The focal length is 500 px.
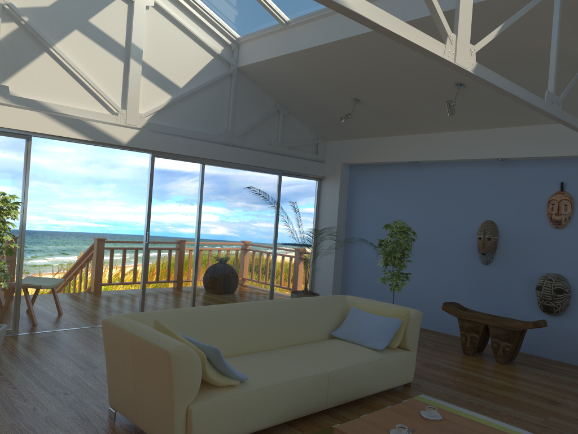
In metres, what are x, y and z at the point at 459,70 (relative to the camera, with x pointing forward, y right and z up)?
(2.75, 0.94, 0.80)

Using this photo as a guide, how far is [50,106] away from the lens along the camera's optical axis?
502cm

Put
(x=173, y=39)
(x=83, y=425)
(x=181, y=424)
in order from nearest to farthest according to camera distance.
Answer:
1. (x=181, y=424)
2. (x=83, y=425)
3. (x=173, y=39)

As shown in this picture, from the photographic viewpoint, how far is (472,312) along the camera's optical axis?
559cm

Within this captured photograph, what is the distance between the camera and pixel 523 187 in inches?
228

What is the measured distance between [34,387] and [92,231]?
8.64m

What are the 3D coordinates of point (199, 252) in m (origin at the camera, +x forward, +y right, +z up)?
(6.35, -1.13, -0.45)

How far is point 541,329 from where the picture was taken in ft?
18.3

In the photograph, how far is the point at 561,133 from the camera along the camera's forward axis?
5333mm

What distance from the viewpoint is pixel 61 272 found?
11.5 m

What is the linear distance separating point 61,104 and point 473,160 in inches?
187

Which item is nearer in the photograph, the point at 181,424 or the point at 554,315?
the point at 181,424

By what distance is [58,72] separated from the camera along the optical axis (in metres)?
5.10

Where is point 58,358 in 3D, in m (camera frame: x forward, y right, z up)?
(4.30, -1.98, -1.22)

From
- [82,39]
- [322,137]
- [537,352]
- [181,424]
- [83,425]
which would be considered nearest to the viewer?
[181,424]

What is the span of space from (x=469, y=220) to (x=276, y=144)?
9.13 ft

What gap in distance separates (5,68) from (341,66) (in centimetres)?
346

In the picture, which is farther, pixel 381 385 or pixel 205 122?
pixel 205 122

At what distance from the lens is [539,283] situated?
18.0ft

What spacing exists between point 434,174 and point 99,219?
826cm

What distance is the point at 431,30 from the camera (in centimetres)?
468

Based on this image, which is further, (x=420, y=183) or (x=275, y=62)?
(x=420, y=183)

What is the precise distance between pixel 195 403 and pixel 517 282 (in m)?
4.40
